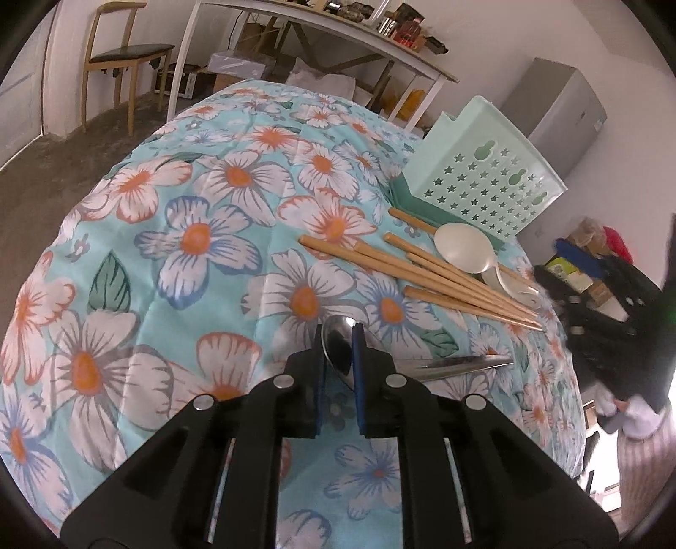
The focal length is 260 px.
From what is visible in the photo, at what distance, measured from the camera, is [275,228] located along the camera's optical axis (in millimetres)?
147

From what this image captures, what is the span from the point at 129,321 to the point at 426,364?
0.15 metres

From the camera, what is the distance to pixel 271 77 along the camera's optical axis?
3.610 feet

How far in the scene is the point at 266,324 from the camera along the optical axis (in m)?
0.11

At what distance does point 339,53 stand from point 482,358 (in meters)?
2.15

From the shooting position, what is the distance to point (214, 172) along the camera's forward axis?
141 millimetres

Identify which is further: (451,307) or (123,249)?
(451,307)

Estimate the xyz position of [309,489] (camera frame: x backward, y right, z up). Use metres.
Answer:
(-0.074, -0.012, -0.087)

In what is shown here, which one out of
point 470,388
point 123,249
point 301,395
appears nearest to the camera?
point 301,395

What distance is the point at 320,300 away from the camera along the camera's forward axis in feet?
0.43

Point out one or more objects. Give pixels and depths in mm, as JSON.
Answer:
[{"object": "metal spoon", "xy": [338, 352], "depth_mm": 111}, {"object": "holder", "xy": [477, 178], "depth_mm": 219}]

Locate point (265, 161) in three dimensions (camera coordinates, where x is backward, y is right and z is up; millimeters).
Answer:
(-170, -53, 77)

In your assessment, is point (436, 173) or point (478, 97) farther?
point (436, 173)

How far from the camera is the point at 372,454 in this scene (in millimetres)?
93

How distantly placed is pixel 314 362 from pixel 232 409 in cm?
3.3

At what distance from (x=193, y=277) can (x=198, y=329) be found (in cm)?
2.5

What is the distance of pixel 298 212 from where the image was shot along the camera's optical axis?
163mm

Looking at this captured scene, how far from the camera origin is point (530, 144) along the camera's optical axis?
17.6 centimetres
